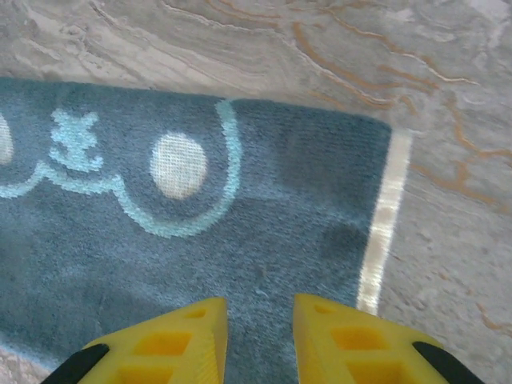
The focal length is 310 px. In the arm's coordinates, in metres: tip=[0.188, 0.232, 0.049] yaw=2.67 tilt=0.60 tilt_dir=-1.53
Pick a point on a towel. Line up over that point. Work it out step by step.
Towel: at (150, 203)
Going straight down, the gripper lands at: (280, 291)
Error right in the picture ≈ -0.054 m
Error up in the picture ≈ 0.034 m
Picture right, in the arm's axes = (cos(yaw), sin(yaw)) = (cos(2.67), sin(2.67)) = (-0.891, 0.454)
Picture up, in the arm's axes = (-sin(yaw), cos(yaw)) = (-0.454, -0.891)
Move = error right · picture right + error up · picture up = -0.054 · (-0.891, 0.454) + 0.034 · (-0.454, -0.891) = (0.033, -0.055) m
Target = tip + move = (0.188, 0.232) + (0.033, -0.055) = (0.221, 0.177) m
Distance to move = √(0.033² + (-0.055)²) = 0.064 m
Lined up already (within 0.02 m)? 0.064 ≥ 0.02, so no
